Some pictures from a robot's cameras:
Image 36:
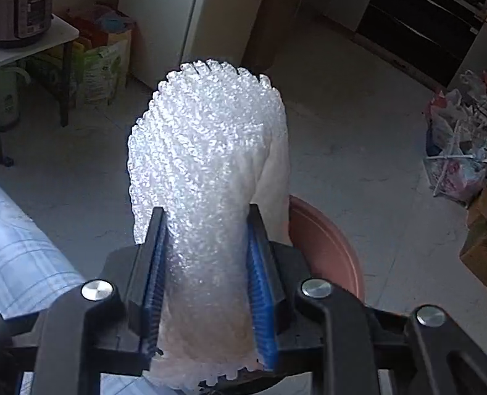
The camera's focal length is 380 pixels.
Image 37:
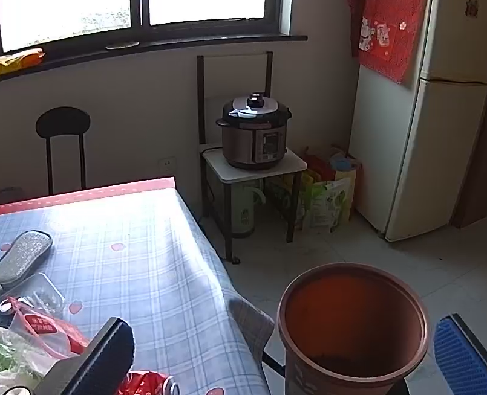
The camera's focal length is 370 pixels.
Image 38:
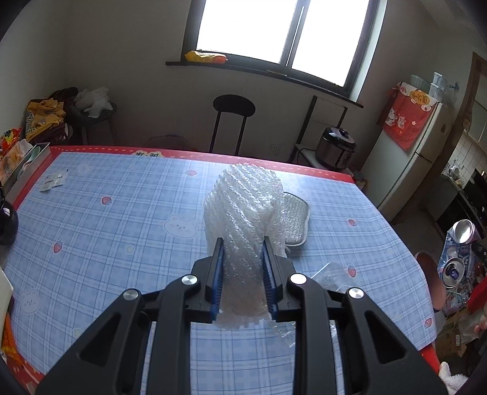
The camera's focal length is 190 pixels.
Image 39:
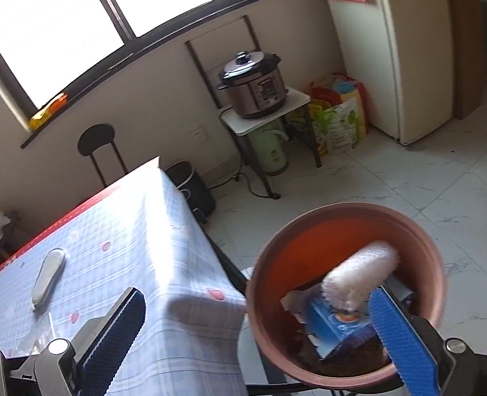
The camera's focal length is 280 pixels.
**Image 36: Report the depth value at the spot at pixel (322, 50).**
about 2.58 m

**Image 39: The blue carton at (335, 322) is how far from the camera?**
about 0.34 m

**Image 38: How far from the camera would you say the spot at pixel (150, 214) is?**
about 0.36 m

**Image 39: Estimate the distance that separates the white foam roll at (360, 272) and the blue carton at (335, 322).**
about 0.08 m

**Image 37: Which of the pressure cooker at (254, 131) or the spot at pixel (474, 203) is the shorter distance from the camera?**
the pressure cooker at (254, 131)

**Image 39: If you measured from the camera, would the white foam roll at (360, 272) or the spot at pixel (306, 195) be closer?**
the white foam roll at (360, 272)

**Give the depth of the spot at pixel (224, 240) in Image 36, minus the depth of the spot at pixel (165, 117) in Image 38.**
-1.00 m

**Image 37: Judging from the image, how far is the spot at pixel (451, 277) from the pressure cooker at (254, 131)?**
about 1.16 m

